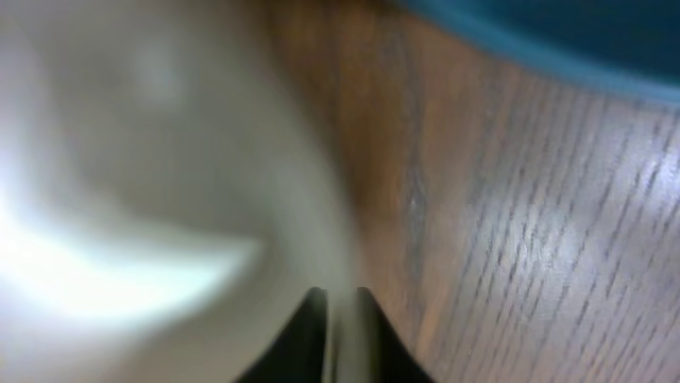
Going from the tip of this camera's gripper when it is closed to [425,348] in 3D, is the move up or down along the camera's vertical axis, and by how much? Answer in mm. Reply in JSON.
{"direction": "down", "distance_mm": 24}

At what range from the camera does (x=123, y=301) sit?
0.464ft

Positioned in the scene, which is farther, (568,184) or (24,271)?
(24,271)

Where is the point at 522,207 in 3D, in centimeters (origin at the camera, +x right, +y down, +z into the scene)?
(5.6, 0.5, 10.5)

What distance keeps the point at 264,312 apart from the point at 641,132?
0.439ft

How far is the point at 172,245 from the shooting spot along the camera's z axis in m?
0.129

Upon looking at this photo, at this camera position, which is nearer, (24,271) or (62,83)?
(62,83)

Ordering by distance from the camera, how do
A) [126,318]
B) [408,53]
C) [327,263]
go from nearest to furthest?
1. [408,53]
2. [327,263]
3. [126,318]

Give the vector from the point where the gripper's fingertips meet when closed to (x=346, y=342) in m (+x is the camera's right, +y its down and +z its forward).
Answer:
(0.004, 0.024, 0.038)

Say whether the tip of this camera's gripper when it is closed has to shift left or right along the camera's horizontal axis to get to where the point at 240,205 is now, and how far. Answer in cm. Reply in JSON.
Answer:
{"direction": "left", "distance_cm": 3.3}

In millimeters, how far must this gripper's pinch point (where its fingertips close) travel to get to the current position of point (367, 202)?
37

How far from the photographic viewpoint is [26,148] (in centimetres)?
12.2

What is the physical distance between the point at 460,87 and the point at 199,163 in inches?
3.37

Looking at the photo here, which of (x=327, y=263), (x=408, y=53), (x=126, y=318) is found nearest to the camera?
(x=408, y=53)

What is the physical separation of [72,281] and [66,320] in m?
0.022

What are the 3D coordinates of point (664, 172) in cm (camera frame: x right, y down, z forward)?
(9.1, -0.5, 9.5)

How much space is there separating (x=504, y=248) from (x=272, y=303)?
8.5 cm

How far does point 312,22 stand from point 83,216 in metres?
0.111

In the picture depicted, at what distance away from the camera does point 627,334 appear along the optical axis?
0.371 ft

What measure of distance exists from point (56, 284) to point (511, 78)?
18.5cm

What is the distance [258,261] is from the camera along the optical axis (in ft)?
0.413

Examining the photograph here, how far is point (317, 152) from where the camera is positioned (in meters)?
0.109

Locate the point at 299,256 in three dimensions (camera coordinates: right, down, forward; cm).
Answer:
(-1.3, 2.4, 12.3)

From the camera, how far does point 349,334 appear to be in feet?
0.431

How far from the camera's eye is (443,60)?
0.095 m

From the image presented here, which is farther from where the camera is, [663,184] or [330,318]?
[330,318]

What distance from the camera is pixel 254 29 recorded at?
10.0 cm
